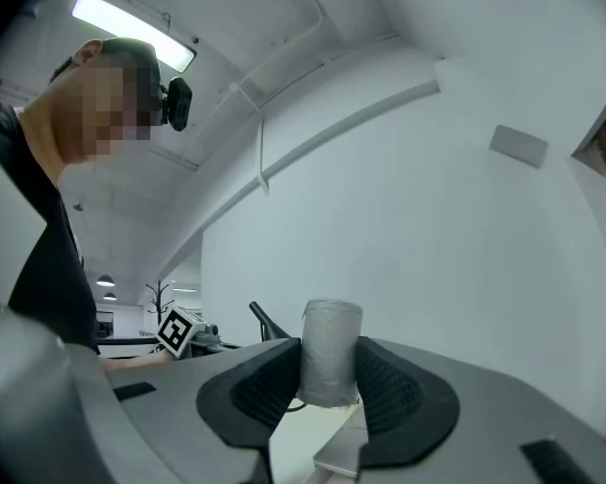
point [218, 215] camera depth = 164.2 cm
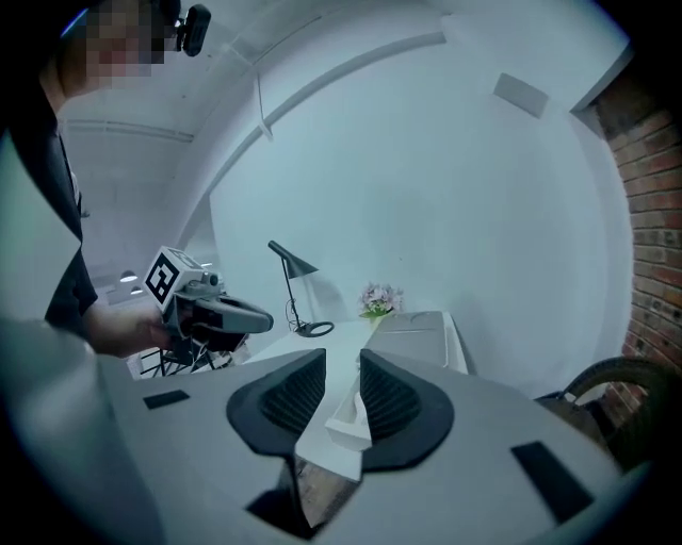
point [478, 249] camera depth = 51.7 cm
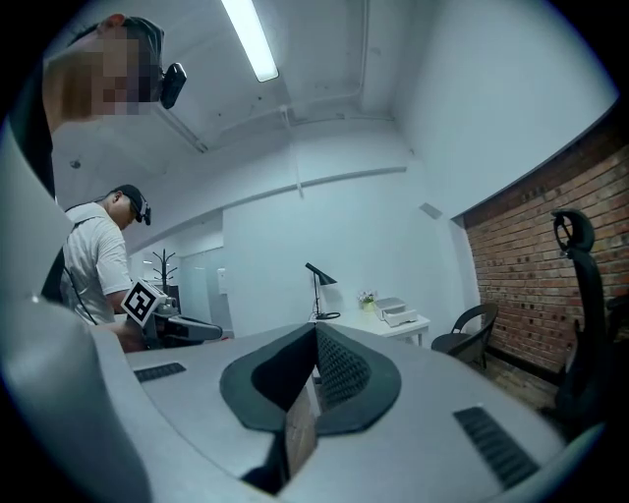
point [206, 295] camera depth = 311.0 cm
